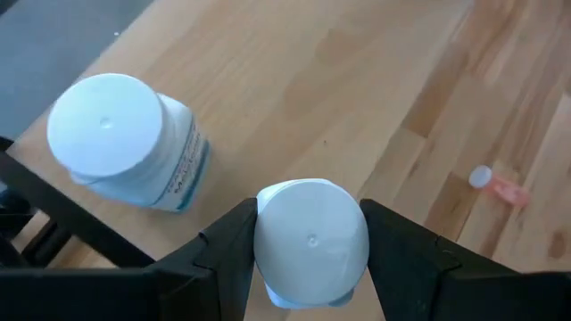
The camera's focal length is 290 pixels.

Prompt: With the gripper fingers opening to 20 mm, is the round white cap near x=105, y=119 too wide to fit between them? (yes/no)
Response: Yes

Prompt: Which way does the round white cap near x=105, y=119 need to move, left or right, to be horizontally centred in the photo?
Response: Right

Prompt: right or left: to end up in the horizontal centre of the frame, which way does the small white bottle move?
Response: Right

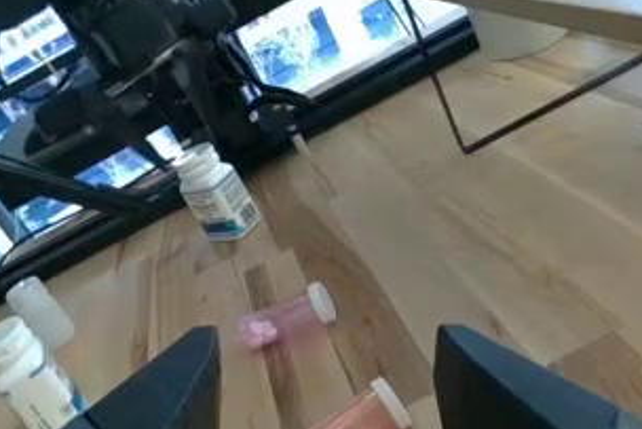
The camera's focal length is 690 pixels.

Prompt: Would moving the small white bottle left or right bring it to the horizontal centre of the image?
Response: Right

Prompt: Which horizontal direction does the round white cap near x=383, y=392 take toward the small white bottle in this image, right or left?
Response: Left

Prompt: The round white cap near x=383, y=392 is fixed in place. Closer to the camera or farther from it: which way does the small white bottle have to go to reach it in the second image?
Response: Closer

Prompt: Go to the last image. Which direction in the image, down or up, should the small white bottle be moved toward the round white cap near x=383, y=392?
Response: Down

